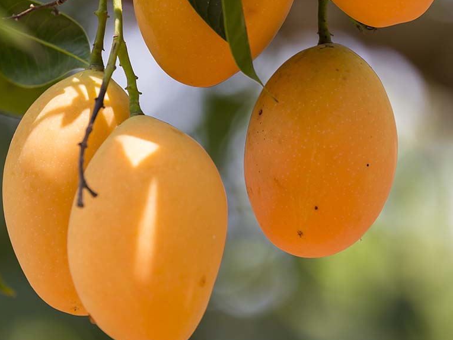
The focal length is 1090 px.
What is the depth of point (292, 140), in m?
0.37
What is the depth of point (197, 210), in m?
0.32
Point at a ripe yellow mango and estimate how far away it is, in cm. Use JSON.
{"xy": [53, 180], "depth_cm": 34.2}
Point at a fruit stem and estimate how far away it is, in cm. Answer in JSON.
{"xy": [118, 16], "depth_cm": 36.6}
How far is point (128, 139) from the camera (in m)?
0.33
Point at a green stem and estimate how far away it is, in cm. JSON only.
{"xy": [100, 10], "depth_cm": 38.1}
